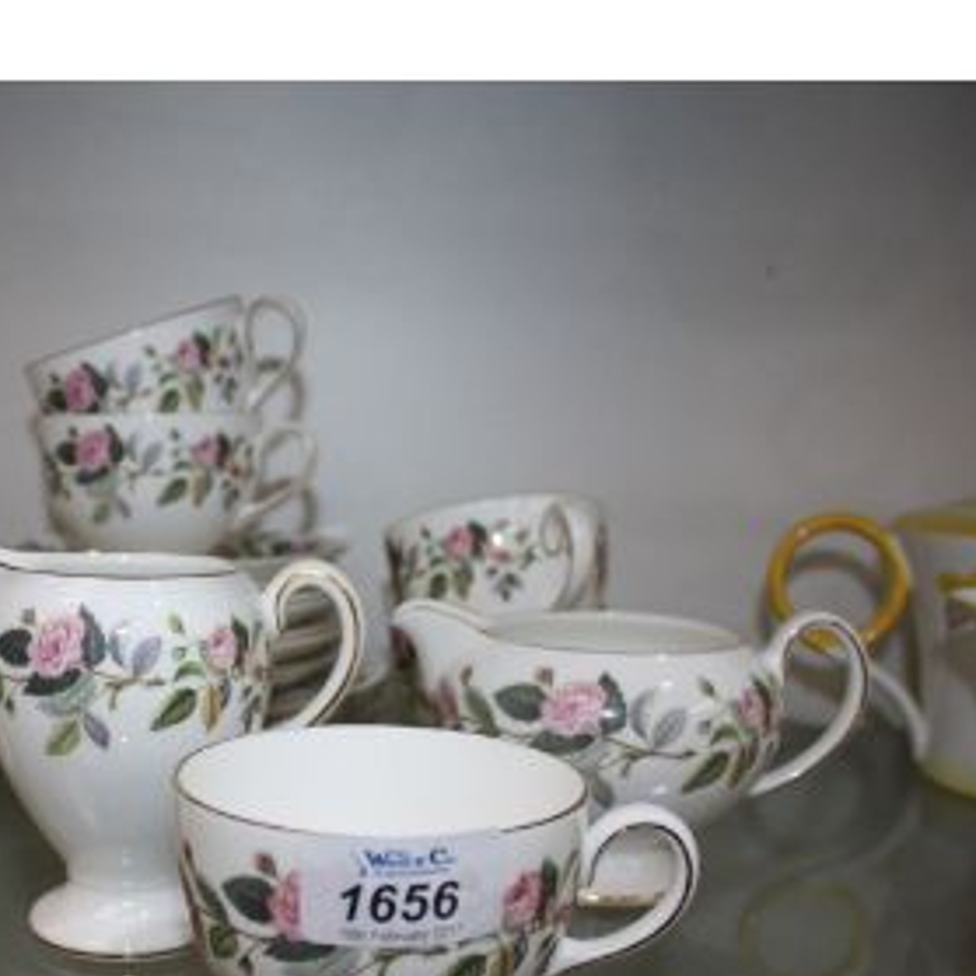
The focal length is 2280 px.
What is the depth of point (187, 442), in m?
0.652
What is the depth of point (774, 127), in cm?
73.6
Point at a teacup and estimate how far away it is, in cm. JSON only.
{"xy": [397, 900], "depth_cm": 46.9}
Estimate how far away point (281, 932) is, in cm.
47.7
